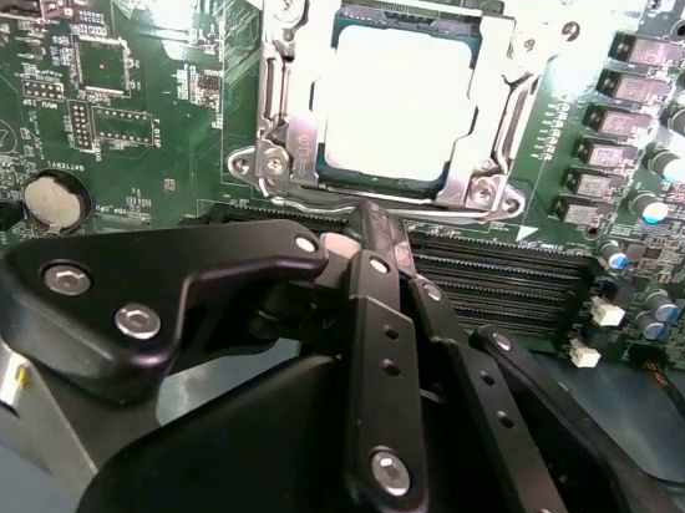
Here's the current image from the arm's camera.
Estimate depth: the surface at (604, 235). Maybe 178 mm.
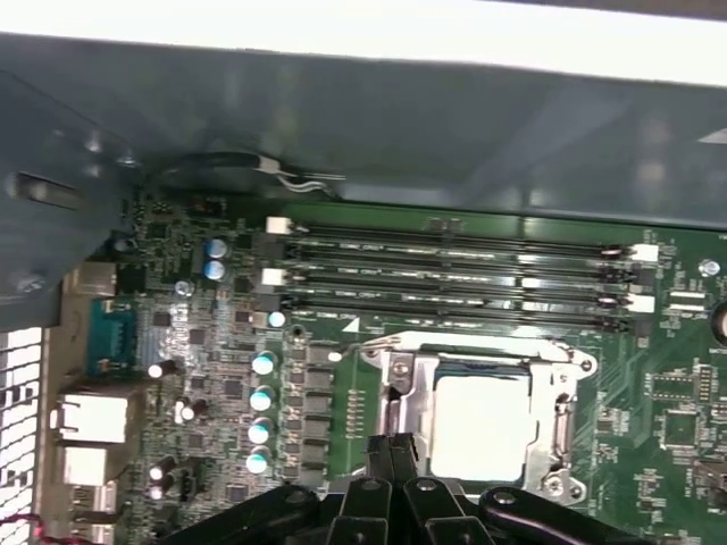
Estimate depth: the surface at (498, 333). Maybe 195 mm.
